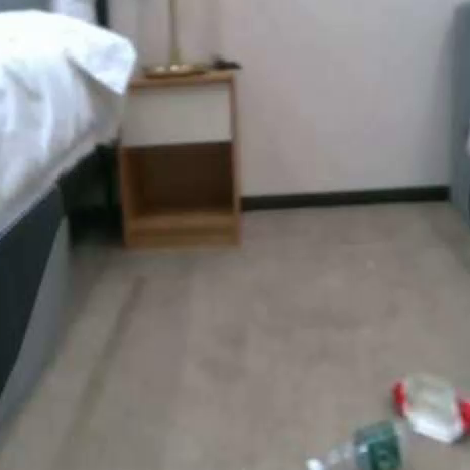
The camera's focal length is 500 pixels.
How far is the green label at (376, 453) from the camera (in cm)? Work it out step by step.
Physical span ≈ 6.6 cm
Opposite edges: (357, 456), (399, 450)
Apparent span = √((399 − 357)² + (456 − 450)²) = 42 px
Distance = focal length × physical span / apparent span = 500 × 6.6 / 42 = 78.6 cm
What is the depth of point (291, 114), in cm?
194.2
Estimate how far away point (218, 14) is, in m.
1.893
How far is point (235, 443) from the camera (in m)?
0.882
